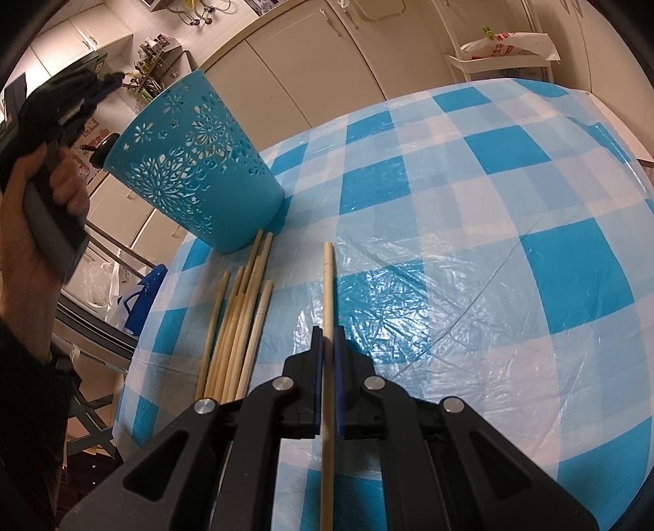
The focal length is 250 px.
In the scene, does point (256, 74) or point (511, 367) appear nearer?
point (511, 367)

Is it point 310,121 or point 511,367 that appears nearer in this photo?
point 511,367

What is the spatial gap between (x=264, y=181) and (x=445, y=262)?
0.18 metres

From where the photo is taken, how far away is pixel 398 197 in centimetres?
16.6

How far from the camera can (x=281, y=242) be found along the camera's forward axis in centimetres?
20.7

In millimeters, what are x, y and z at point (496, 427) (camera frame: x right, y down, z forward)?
(66, 60, 68)

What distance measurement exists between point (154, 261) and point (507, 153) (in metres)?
1.34

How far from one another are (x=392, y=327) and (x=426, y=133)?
181mm

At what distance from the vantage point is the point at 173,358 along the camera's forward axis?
19.8 cm

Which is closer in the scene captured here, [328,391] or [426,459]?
[426,459]

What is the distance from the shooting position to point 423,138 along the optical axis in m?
0.19

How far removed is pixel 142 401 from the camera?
189 millimetres

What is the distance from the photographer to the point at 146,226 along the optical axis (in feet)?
3.29

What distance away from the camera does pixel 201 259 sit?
0.900 ft

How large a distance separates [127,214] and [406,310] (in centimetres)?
131.9

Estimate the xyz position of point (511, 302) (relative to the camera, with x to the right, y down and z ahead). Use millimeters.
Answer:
(83, 13, 92)

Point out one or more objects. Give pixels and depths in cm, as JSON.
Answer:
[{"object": "checked tablecloth", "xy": [470, 229], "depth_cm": 12.4}, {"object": "basket", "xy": [192, 163], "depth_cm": 16.1}]

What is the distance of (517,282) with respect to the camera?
0.09m
